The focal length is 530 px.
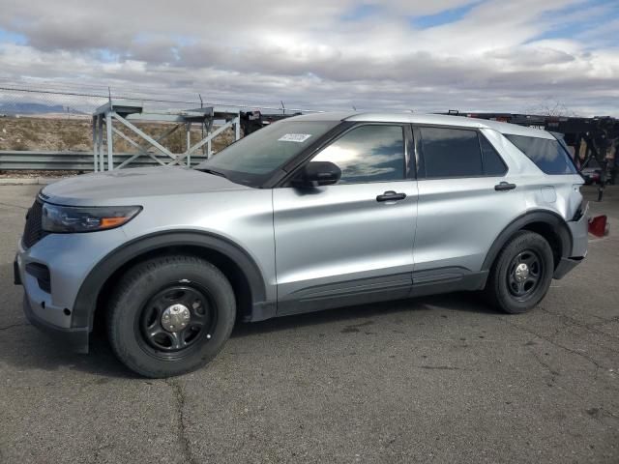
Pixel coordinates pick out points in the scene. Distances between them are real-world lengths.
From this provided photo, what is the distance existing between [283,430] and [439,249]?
6.50ft

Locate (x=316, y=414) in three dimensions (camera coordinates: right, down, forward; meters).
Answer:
(0.04, 1.03, 3.02)

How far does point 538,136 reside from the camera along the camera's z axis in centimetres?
485

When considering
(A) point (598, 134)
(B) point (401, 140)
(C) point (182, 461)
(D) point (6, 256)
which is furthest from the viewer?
(A) point (598, 134)

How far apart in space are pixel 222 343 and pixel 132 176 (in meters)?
1.36

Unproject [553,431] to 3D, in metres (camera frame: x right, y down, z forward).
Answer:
(1.34, 1.09, 2.93)

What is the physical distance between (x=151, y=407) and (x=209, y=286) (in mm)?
767

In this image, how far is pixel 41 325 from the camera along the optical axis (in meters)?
3.15

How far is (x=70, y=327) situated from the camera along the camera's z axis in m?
3.07

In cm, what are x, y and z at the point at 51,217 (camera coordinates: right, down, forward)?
(-150, -8, 312)

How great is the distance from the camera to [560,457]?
2703 millimetres

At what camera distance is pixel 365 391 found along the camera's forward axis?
3.28 metres

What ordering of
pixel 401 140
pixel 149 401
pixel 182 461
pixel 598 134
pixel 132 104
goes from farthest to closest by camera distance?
1. pixel 598 134
2. pixel 132 104
3. pixel 401 140
4. pixel 149 401
5. pixel 182 461

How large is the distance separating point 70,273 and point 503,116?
11.0 m

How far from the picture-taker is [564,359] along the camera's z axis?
12.7 ft

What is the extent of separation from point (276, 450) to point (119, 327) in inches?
46.5

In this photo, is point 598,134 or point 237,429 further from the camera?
point 598,134

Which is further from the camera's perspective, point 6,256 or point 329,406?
point 6,256

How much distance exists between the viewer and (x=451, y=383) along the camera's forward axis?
343cm

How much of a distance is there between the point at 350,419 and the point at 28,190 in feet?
35.6

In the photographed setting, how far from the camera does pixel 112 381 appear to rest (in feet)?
10.8

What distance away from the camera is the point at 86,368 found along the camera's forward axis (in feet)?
11.3

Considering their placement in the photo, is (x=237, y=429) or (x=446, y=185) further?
(x=446, y=185)
